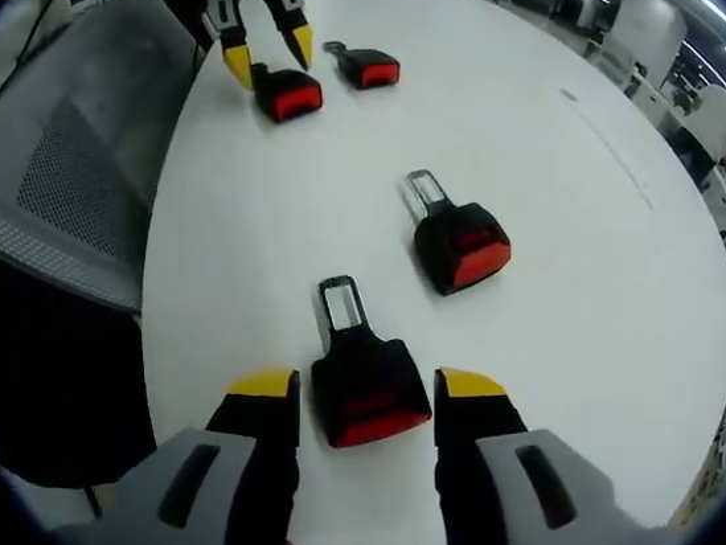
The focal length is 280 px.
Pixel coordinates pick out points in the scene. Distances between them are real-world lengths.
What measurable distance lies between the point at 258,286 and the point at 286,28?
24.9cm

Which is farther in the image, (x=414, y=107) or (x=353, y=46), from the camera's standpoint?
(x=353, y=46)

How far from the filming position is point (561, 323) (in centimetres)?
16.9

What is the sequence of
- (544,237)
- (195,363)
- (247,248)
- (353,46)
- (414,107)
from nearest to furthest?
(195,363)
(247,248)
(544,237)
(414,107)
(353,46)

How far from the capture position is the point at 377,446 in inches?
5.12

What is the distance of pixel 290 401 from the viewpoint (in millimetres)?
85

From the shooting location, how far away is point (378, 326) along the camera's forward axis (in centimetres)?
15.9

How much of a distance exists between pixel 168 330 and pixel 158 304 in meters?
0.020

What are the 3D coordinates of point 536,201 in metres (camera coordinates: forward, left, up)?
(0.219, -0.162, 0.063)

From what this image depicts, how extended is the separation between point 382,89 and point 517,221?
206 millimetres

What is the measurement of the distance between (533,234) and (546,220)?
0.030 m

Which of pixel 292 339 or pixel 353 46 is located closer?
pixel 292 339

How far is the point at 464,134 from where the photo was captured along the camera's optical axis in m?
0.248

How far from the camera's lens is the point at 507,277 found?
181 mm

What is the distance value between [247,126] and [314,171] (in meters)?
0.096

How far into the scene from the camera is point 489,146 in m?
0.245

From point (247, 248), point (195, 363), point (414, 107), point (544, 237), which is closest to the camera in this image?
point (195, 363)

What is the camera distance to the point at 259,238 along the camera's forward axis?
0.577 ft

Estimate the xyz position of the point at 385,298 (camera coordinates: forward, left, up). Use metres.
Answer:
(0.167, -0.013, -0.015)

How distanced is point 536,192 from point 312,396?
255 millimetres

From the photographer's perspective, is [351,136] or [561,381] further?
[351,136]

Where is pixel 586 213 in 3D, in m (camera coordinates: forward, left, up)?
(0.225, -0.241, 0.058)

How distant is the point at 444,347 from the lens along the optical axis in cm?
15.7
